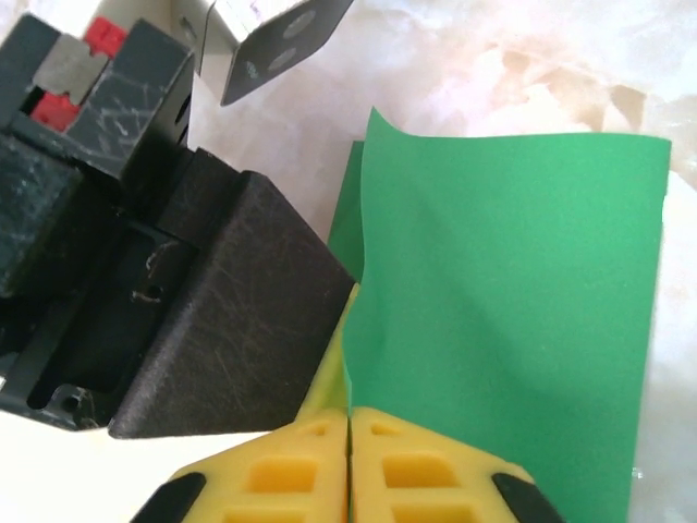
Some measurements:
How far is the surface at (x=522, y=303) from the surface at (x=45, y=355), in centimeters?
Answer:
11.1 cm.
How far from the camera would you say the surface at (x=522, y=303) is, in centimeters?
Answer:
11.9 cm.
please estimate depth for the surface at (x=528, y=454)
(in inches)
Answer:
4.3 in.
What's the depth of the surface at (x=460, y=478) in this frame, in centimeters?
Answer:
6.3 cm.
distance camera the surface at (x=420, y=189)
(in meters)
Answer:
0.140 m.
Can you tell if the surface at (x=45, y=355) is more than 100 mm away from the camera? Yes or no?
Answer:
No.
